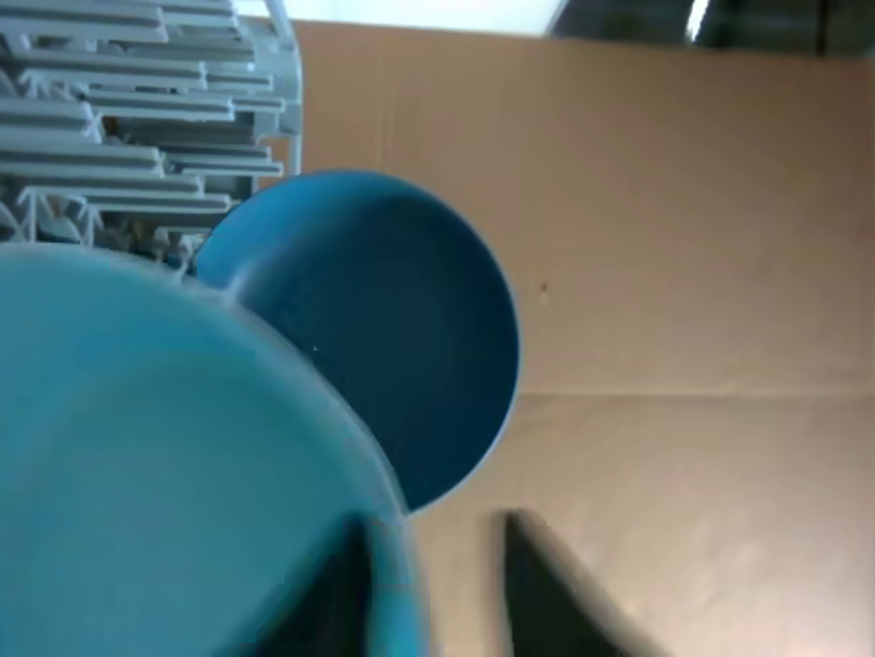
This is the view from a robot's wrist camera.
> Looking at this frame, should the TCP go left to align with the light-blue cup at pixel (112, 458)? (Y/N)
Y.
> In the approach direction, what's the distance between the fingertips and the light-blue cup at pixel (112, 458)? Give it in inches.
1.0
